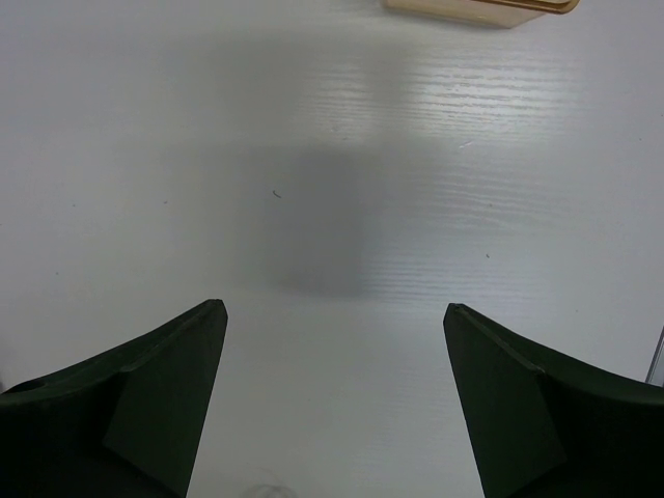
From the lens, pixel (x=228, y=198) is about 25.9 cm away.
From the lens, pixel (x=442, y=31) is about 21.3 cm away.
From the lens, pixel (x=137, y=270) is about 28.5 cm away.
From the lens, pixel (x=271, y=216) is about 26.0 cm away.
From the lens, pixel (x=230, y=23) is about 22.3 cm away.
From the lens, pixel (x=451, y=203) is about 24.5 cm away.
